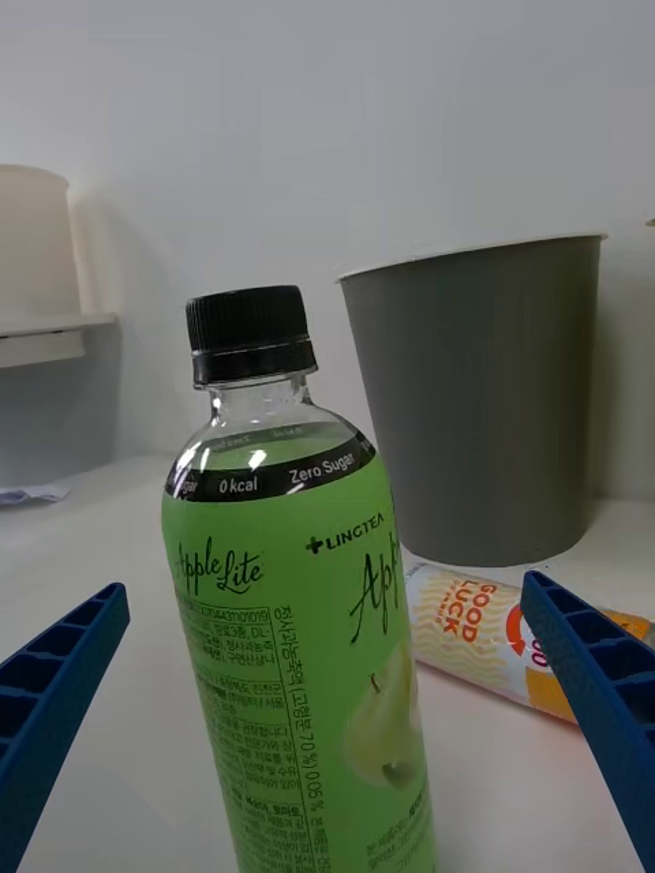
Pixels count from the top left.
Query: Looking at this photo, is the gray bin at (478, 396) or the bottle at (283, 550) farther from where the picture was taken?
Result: gray bin
